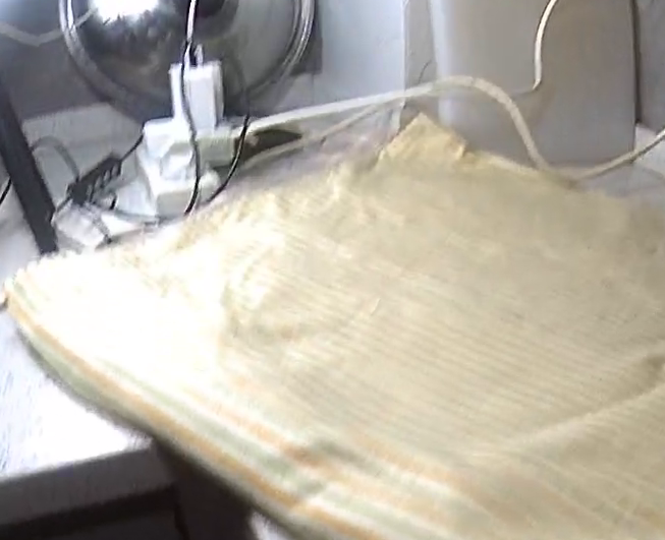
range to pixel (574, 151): 666 mm.
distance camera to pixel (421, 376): 305 mm.
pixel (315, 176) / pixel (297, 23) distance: 320 mm.
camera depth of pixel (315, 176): 555 mm.
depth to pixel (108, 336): 317 mm.
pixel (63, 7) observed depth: 640 mm.
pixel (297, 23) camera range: 769 mm.
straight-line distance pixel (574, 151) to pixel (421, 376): 470 mm.
